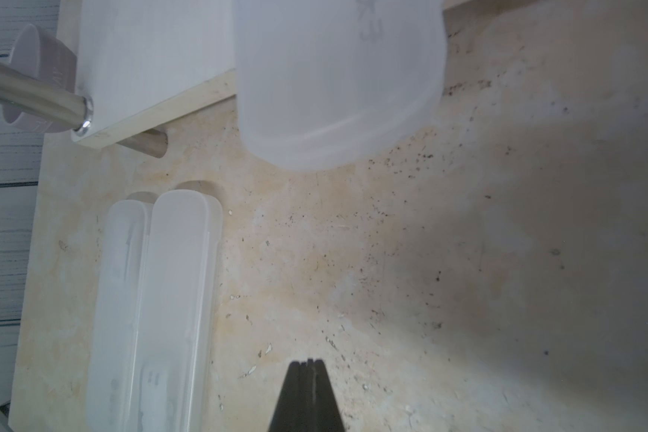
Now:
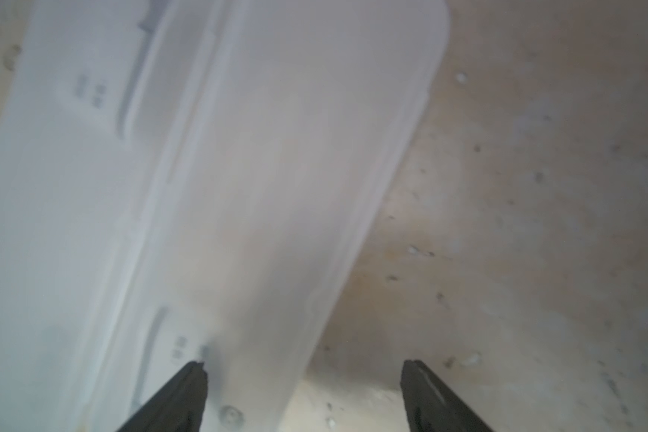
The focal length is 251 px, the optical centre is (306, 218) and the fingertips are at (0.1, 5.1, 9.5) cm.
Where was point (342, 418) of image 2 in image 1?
[225, 402]
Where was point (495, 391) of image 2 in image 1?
[282, 364]
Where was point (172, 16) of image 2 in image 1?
[134, 235]
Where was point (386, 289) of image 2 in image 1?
[227, 321]
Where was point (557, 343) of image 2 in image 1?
[300, 326]
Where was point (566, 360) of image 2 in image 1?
[306, 335]
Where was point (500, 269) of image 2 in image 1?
[265, 294]
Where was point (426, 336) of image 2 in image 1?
[247, 341]
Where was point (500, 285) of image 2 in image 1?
[267, 302]
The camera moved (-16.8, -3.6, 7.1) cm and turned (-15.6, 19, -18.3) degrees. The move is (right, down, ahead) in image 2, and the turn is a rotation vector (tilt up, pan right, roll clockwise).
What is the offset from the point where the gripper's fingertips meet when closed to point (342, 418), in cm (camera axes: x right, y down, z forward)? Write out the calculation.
Match in image 1: (225, 402)
Lens distortion: small
With the camera's turn undone = (225, 402) rotated by (15.6, -19, 18.3) degrees = (89, 291)
Shift in x = 89 − 342 = -253 px
Pixels from centre = 89 − 306 = -217 px
Depth = (focal length × move right − pixels from centre × move ahead) ÷ shift = (251 × (-16.8) − (-217) × 7.1) ÷ (-253) = (-4216.8 − (-1540.7)) ÷ (-253) = -2676.1 ÷ (-253) = 10.6 cm
Right of the camera ≈ 1.5 cm
Down from the camera ≈ 7.9 cm
From the fingertips = (right, down, depth) − fingertips = (1.5, 7.9, 10.6) − (0.1, 5.1, 9.5) = (1.4, 2.8, 1.1) cm
Between the fingers? no
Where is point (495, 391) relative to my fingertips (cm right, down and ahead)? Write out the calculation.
Match in image 1: (282, 364)
Lens distortion: small
With the camera's turn undone = (282, 364) rotated by (15.6, -19, 18.3) degrees = (164, 267)
Shift in x = 164 − 495 = -331 px
Pixels from centre = 164 − 306 = -142 px
Depth = (focal length × move right − pixels from centre × move ahead) ÷ shift = (251 × (-16.8) − (-142) × 7.1) ÷ (-331) = (-4216.8 − (-1008.2)) ÷ (-331) = -3208.6 ÷ (-331) = 9.7 cm
Right of the camera ≈ 7.4 cm
Down from the camera ≈ 6.2 cm
From the fingertips = (right, down, depth) − fingertips = (7.4, 6.2, 9.7) − (0.1, 5.1, 9.5) = (7.3, 1.1, 0.2) cm
Between the fingers? no
